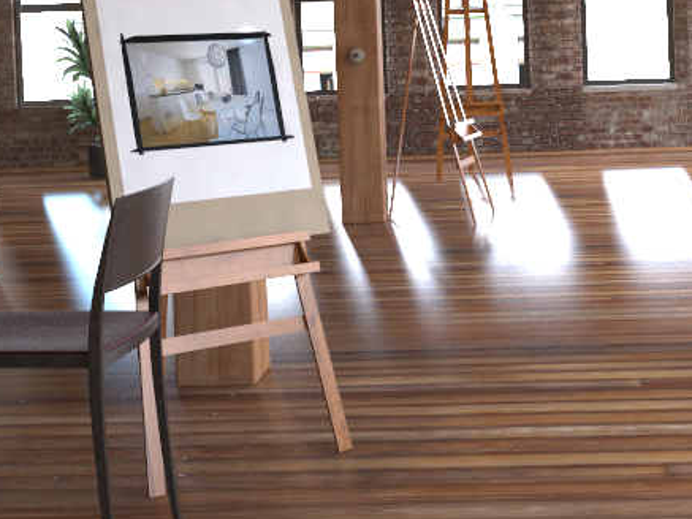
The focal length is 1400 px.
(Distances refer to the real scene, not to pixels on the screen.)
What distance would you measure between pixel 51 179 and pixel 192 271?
1006 centimetres

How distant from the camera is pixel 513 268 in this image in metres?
7.49

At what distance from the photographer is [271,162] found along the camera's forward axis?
437 cm

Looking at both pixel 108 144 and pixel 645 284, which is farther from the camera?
pixel 645 284

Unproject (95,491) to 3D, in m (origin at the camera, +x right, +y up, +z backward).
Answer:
(-0.70, -0.64, -4.15)

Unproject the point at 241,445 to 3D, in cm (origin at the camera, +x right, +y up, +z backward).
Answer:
(-32, -57, -452)

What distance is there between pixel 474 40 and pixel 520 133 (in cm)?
107

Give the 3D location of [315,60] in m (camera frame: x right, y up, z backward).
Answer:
(-0.32, 2.05, -14.46)

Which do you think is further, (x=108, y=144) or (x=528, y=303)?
(x=528, y=303)

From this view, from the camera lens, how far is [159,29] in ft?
13.9

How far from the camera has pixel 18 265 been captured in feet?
27.9

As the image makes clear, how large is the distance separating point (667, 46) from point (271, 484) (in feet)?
35.5

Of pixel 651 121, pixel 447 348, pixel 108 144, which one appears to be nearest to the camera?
pixel 108 144

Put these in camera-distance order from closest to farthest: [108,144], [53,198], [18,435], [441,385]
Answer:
[108,144] → [18,435] → [441,385] → [53,198]

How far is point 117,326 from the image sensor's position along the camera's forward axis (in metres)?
2.78

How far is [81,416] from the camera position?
497cm

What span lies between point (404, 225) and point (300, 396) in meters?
4.40

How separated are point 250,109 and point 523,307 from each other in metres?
2.43

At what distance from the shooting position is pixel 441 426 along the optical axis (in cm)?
459

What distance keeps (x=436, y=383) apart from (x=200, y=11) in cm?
165

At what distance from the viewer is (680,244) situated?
7993 mm

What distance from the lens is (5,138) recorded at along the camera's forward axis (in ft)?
48.8

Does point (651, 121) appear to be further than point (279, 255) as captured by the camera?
Yes
